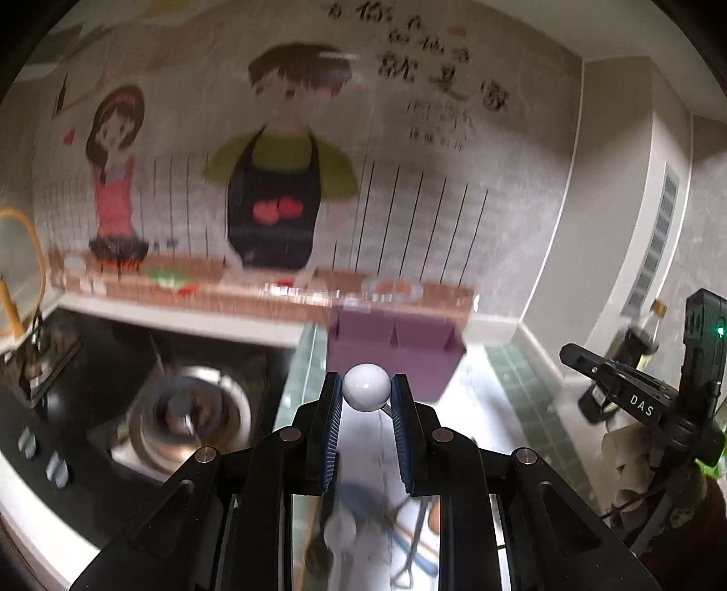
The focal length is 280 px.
Distance from the purple divided organizer box @ (395, 350) to point (211, 261)?
=> 37.9 centimeters.
Estimate the camera's range to the gas stove @ (182, 409).
=> 27.5 centimeters.
Please report the distance between the lens and the cartoon wall mural @ (273, 182).
=> 40.9 centimeters.
Which one is more in the foreground, the purple divided organizer box @ (395, 350) or point (423, 543)?
=> Point (423, 543).
Along the viewing direction, how far away is point (331, 413)?
=> 9.3 centimeters.
Along the camera's depth axis, how much farther is point (443, 251) than point (413, 74)?
=> 16.4 centimeters.
